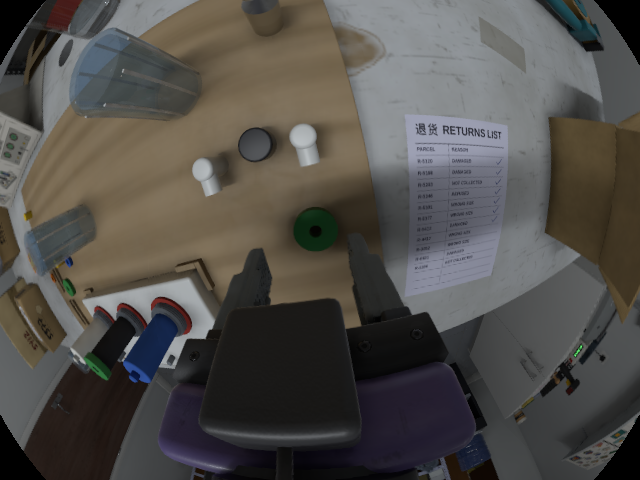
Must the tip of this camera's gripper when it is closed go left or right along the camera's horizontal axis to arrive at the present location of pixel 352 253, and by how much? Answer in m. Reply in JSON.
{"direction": "right", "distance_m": 0.029}

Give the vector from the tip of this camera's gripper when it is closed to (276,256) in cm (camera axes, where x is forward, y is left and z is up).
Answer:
(5.7, 3.4, -0.4)

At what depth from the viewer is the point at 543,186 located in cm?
20.0

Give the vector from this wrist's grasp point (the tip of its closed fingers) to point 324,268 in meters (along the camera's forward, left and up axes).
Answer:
(0.064, -0.014, -0.016)

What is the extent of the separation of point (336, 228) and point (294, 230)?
37mm

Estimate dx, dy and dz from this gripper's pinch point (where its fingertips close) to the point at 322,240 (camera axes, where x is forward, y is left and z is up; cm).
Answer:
(4.1, -1.1, 1.2)

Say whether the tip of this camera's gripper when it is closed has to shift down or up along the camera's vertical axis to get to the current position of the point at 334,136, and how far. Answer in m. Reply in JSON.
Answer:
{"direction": "up", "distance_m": 0.100}

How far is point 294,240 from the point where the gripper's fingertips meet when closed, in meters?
0.054

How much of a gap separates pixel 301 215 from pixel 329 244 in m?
0.037

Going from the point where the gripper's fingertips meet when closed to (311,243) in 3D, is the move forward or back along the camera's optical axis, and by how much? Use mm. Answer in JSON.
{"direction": "forward", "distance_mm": 41}

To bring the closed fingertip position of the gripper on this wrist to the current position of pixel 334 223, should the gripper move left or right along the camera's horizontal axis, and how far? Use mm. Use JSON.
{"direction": "right", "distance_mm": 22}

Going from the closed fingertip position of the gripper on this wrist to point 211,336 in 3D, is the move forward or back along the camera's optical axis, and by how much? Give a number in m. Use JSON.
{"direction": "back", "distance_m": 0.075}

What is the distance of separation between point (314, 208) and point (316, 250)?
3.9 centimetres

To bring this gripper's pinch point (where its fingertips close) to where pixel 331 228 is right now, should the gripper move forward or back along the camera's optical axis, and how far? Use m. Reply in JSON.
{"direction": "forward", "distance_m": 0.036}

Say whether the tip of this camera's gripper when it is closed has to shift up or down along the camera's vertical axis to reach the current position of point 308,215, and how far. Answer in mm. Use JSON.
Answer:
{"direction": "up", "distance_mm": 34}

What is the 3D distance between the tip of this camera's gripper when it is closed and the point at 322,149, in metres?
0.092

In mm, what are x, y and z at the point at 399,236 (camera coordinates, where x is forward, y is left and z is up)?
(224, -85, 4)

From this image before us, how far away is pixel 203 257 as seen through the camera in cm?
21.2

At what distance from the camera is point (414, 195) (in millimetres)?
206

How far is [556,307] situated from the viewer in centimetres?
56.1
